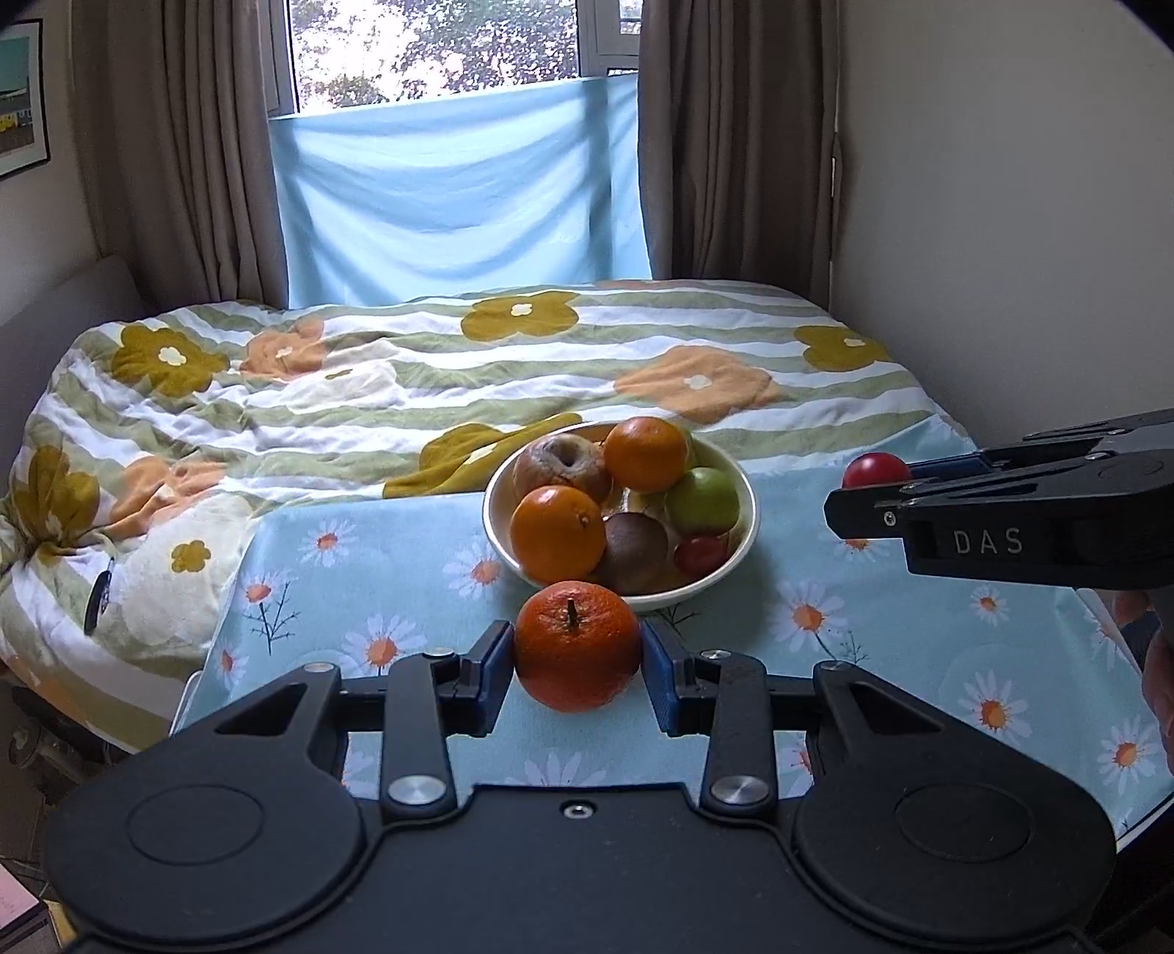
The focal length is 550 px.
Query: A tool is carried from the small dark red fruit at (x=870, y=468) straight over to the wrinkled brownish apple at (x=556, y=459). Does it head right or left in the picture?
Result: left
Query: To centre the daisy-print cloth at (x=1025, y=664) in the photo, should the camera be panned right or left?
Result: right
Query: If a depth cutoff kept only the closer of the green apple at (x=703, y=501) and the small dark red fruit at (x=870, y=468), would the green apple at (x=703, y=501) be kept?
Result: no
